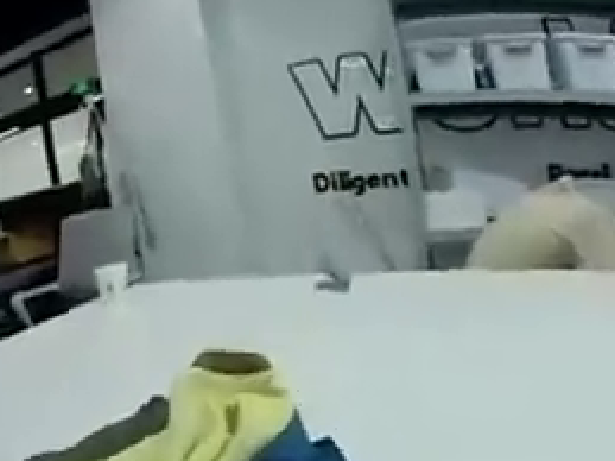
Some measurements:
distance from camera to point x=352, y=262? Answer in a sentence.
It's about 2.79 meters away.
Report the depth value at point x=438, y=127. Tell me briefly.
Around 2.60 meters.
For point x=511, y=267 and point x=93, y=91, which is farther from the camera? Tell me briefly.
Farther: point x=93, y=91
